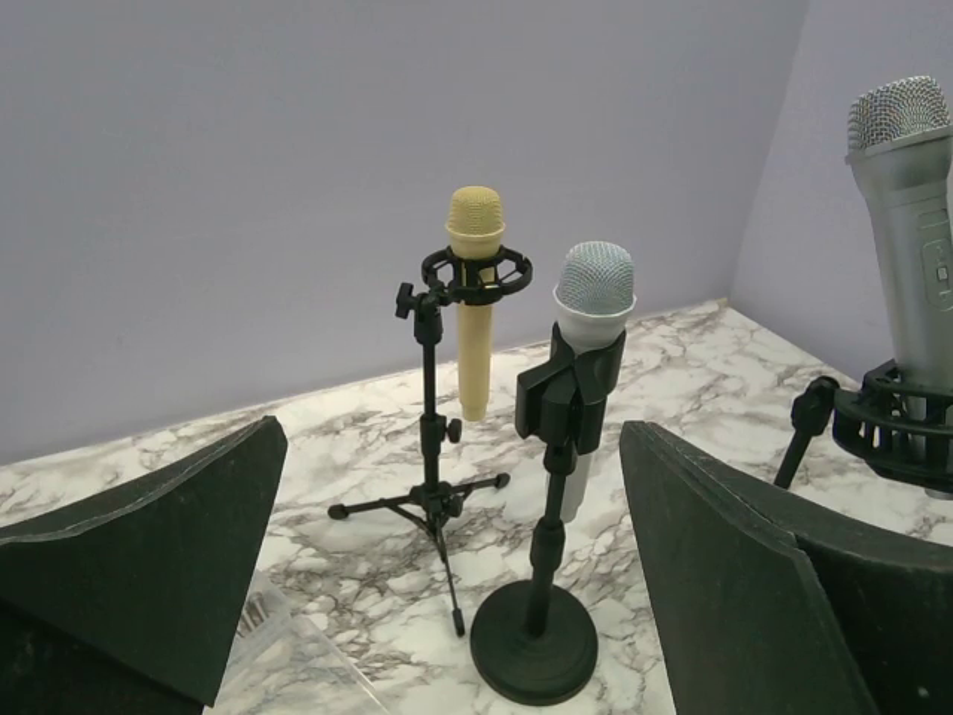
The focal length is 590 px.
With respect to the fingers, the stand seen at 533,662 is located on the right.
Horizontally, the silver handheld microphone seen at 898,127 is offset from the gripper to the right.
The range from the camera to the silver handheld microphone seen at 898,127 is 302 mm.
The fingertips would come level with the stand seen at 533,662 after a forward move of 36 mm.
